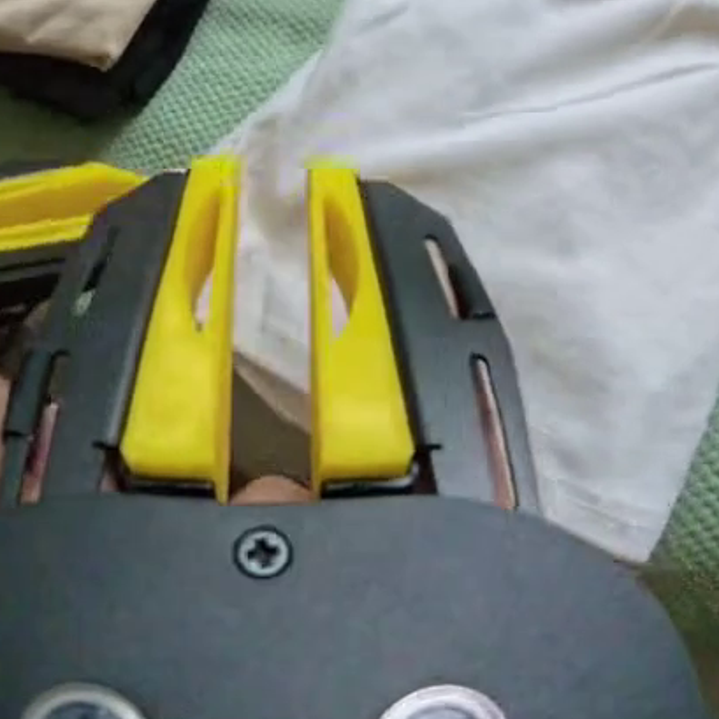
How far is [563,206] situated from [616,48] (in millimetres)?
122

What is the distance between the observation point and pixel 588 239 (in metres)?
0.234

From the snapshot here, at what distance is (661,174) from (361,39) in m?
0.195

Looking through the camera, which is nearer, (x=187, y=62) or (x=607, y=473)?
(x=607, y=473)

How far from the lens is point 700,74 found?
0.772 feet

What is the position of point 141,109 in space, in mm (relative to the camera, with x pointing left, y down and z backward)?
(164, -180, -310)

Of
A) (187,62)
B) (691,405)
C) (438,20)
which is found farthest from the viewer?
(187,62)

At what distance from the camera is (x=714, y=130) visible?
0.757 feet

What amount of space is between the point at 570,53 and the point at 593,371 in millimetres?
184

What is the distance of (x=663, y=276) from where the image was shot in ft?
0.745

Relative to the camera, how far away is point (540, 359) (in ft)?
0.774

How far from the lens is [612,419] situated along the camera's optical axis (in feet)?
0.741

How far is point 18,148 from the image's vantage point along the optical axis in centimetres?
31.9

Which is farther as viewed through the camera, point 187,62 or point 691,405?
point 187,62

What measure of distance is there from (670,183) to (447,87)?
5.43 inches

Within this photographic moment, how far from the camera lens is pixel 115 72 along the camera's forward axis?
0.890ft

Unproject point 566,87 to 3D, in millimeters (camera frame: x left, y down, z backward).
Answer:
(-126, -144, -242)

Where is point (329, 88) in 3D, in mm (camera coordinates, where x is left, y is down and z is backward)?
(15, -157, -258)

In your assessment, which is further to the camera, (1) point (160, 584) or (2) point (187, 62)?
(2) point (187, 62)

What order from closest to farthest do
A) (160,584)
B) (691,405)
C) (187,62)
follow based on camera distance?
1. (160,584)
2. (691,405)
3. (187,62)

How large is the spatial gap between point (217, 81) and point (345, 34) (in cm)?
10.5

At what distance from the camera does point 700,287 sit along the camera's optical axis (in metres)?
0.222

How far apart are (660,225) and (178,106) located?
1.052 feet
